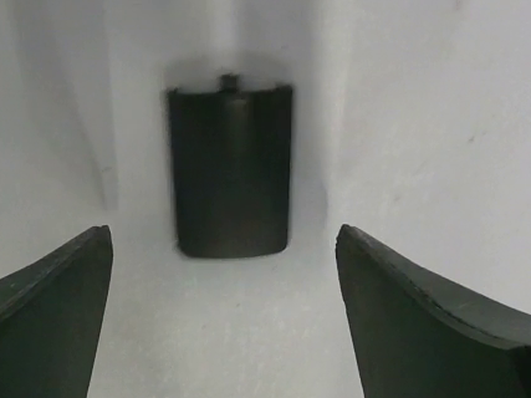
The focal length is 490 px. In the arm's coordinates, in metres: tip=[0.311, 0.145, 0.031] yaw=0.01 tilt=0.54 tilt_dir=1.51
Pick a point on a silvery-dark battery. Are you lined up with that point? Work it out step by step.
Silvery-dark battery: pixel (230, 132)
Spot straight below the gripper: (222, 226)
Error right in the image ≈ 0.002 m
Error up in the image ≈ 0.032 m
Image right, in the arm's axes = (cos(yaw), sin(yaw)) = (cos(0.01), sin(0.01)) = (1.000, 0.010)
Image up, in the arm's axes = (-sin(yaw), cos(yaw)) = (-0.010, 1.000)
Move = error right × image right + error up × image up = 0.002 × (1.000, 0.010) + 0.032 × (-0.010, 1.000) = (0.002, 0.032) m
New position = tip + move = (0.311, 0.145) + (0.002, 0.032) = (0.313, 0.177) m
Distance to move = √(0.002² + 0.032²) = 0.032 m
Lined up (within 0.02 m)? 0.032 ≥ 0.02, so no
